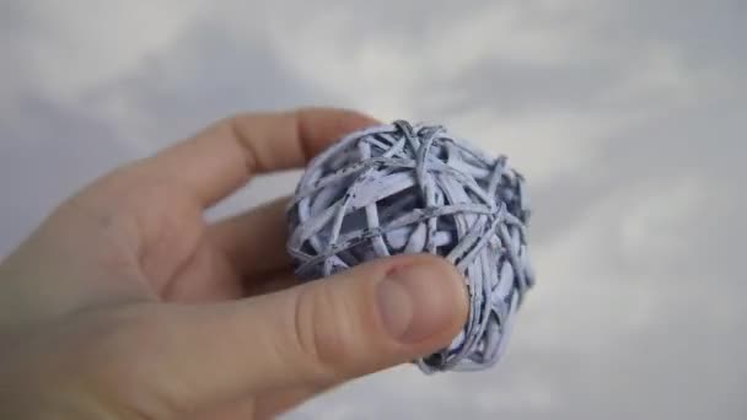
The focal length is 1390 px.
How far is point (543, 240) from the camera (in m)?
0.439
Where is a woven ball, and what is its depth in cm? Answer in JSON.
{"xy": [420, 217], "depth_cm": 29.8}
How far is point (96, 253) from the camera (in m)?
0.331
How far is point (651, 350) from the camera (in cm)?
42.6
